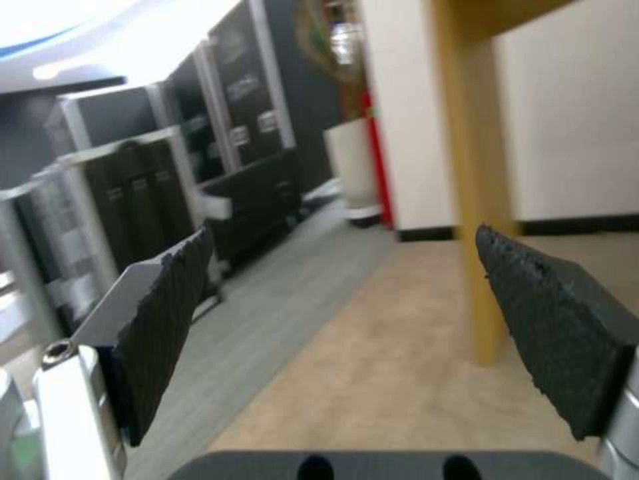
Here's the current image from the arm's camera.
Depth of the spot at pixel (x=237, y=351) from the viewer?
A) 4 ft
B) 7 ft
A
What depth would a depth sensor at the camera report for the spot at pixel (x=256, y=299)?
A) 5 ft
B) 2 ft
A
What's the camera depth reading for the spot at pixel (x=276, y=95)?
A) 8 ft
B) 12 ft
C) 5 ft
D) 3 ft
A
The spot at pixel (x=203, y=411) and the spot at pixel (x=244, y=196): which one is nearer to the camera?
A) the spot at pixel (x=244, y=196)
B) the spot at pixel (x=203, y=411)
B
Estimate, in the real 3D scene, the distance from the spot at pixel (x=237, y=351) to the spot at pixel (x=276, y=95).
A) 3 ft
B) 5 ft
B
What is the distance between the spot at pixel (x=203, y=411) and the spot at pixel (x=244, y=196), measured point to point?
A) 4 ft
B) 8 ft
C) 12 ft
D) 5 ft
A
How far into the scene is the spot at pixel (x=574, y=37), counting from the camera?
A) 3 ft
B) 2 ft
A
